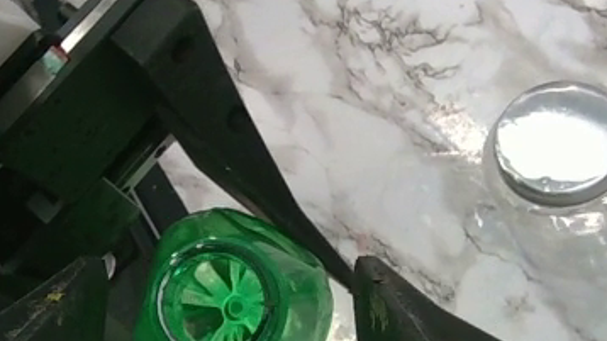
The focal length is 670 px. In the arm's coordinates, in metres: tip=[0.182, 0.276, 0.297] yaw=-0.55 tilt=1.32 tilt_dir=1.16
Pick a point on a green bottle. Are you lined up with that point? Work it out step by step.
Green bottle: pixel (234, 323)
Going straight down, the gripper lands at: (286, 297)
Error right in the picture ≈ -0.016 m
Error up in the picture ≈ -0.005 m
Picture right, in the arm's axes = (cos(yaw), sin(yaw)) = (cos(-0.55), sin(-0.55)) = (0.853, -0.523)
Picture up, in the arm's axes = (-sin(yaw), cos(yaw)) = (0.523, 0.853)
Move = error right × picture right + error up × picture up = -0.016 × (0.853, -0.523) + (-0.005) × (0.523, 0.853) = (-0.016, 0.004) m
New position = tip + move = (0.182, 0.276) + (-0.016, 0.004) = (0.166, 0.280) m
Length of the move = √((-0.016)² + 0.004²) = 0.016 m
Lined up (within 0.02 m)? 0.016 < 0.02, so yes
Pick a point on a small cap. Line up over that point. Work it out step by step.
Small cap: pixel (562, 139)
Going straight down, the gripper lands at: (286, 297)
Error right in the picture ≈ 0.071 m
Error up in the picture ≈ 0.082 m
Picture right, in the arm's axes = (cos(yaw), sin(yaw)) = (cos(-0.55), sin(-0.55)) = (0.853, -0.523)
Picture up, in the arm's axes = (-sin(yaw), cos(yaw)) = (0.523, 0.853)
Move = error right × picture right + error up × picture up = 0.071 × (0.853, -0.523) + 0.082 × (0.523, 0.853) = (0.103, 0.033) m
New position = tip + move = (0.182, 0.276) + (0.103, 0.033) = (0.285, 0.309) m
Length of the move = √(0.103² + 0.033²) = 0.108 m
Lined up already (within 0.02 m)? 0.108 ≥ 0.02, so no
